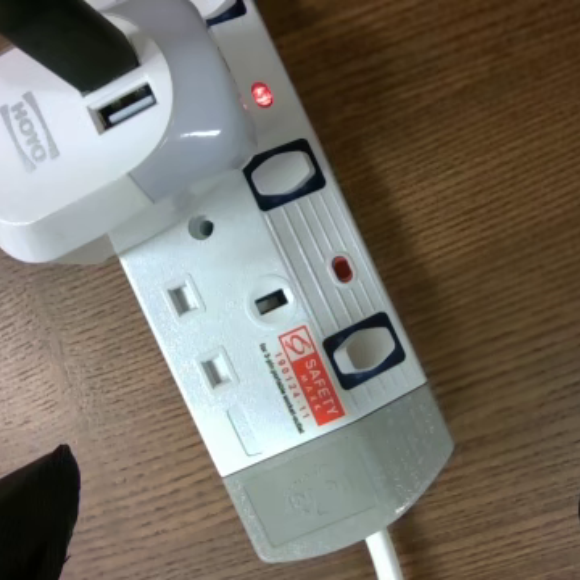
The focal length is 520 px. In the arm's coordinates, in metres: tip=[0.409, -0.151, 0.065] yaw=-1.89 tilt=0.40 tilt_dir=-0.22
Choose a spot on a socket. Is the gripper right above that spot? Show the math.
Socket: at (287, 323)
Going straight down, the gripper lands at: (338, 408)
Offset right in the picture ≈ -0.015 m
Offset up in the picture ≈ 0.023 m
Picture right, in the arm's axes = (cos(yaw), sin(yaw)) = (cos(-1.89), sin(-1.89)) = (-0.314, -0.949)
Picture up, in the arm's axes = (-sin(yaw), cos(yaw)) = (0.949, -0.314)
Move = offset right × picture right + offset up × picture up = -0.015 × (-0.314, -0.949) + 0.023 × (0.949, -0.314) = (0.027, 0.007) m
New position = tip + move = (0.409, -0.151) + (0.027, 0.007) = (0.436, -0.144) m
Distance to move = √(0.027² + 0.007²) = 0.028 m
Lined up (within 0.02 m)? 0.028 ≥ 0.02, so no
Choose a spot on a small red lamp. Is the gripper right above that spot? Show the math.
Small red lamp: at (258, 94)
Going straight down, the gripper lands at: (338, 408)
Offset right in the picture ≈ -0.024 m
Offset up in the picture ≈ 0.088 m
Picture right, in the arm's axes = (cos(yaw), sin(yaw)) = (cos(-1.89), sin(-1.89)) = (-0.314, -0.949)
Picture up, in the arm's axes = (-sin(yaw), cos(yaw)) = (0.949, -0.314)
Move = offset right × picture right + offset up × picture up = -0.024 × (-0.314, -0.949) + 0.088 × (0.949, -0.314) = (0.091, -0.005) m
New position = tip + move = (0.409, -0.151) + (0.091, -0.005) = (0.500, -0.156) m
Distance to move = √(0.091² + (-0.005)²) = 0.091 m
Lined up (within 0.02 m)? 0.091 ≥ 0.02, so no
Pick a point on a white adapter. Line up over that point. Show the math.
White adapter: at (78, 145)
Going straight down, the gripper lands at: (338, 408)
Offset right in the picture ≈ -0.056 m
Offset up in the picture ≈ 0.065 m
Picture right, in the arm's axes = (cos(yaw), sin(yaw)) = (cos(-1.89), sin(-1.89)) = (-0.314, -0.949)
Picture up, in the arm's axes = (-sin(yaw), cos(yaw)) = (0.949, -0.314)
Move = offset right × picture right + offset up × picture up = -0.056 × (-0.314, -0.949) + 0.065 × (0.949, -0.314) = (0.079, 0.033) m
New position = tip + move = (0.409, -0.151) + (0.079, 0.033) = (0.488, -0.118) m
Distance to move = √(0.079² + 0.033²) = 0.086 m
Already lined up (within 0.02 m)? 0.086 ≥ 0.02, so no
